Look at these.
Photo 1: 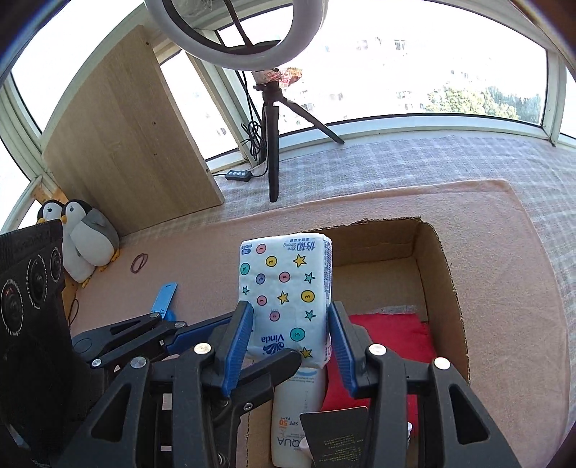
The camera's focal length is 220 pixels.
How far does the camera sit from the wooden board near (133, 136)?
0.310 meters

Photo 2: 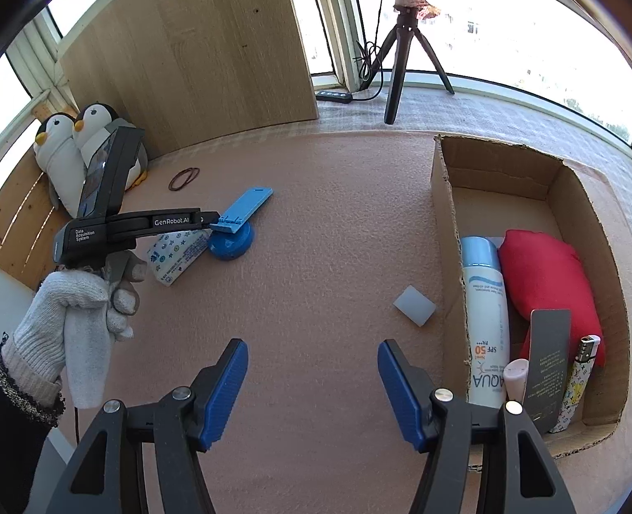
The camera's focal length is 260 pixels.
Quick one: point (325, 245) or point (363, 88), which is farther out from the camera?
point (363, 88)

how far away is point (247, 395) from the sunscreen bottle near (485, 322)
0.191 meters

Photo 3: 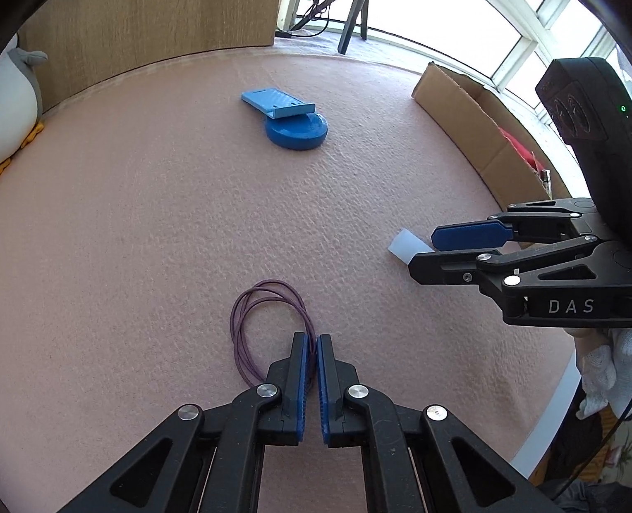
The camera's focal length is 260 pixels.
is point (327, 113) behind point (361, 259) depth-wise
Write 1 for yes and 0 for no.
1

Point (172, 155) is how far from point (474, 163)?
0.306 meters

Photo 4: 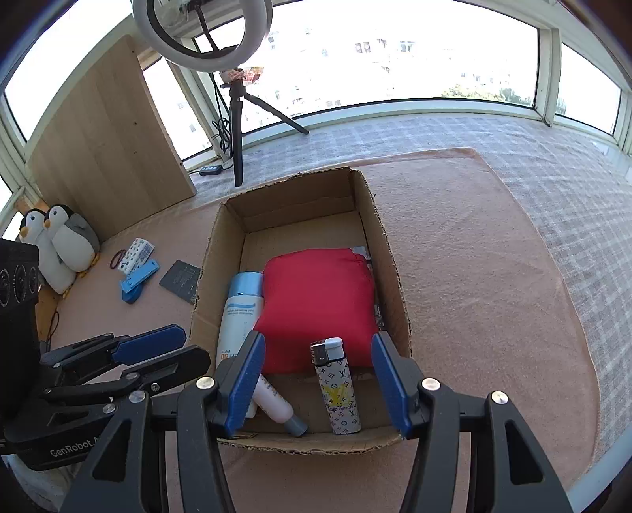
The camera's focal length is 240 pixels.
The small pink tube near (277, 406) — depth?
0.166 meters

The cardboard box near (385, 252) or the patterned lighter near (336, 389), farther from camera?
the cardboard box

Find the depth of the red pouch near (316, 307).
0.187 meters

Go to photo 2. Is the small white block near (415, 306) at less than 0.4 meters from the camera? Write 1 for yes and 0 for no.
1

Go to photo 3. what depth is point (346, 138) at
0.205 meters

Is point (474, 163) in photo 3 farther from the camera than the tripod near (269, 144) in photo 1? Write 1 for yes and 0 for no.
0

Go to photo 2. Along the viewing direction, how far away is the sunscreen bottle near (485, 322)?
0.140 meters

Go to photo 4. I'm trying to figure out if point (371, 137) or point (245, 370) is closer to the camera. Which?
point (245, 370)

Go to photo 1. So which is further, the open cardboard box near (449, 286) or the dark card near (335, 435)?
the open cardboard box

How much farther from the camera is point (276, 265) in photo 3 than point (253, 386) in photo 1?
0.056 meters

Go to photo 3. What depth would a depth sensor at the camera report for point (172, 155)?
0.157 meters

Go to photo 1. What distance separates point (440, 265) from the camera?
0.169 meters

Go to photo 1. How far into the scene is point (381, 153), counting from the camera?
0.363 meters

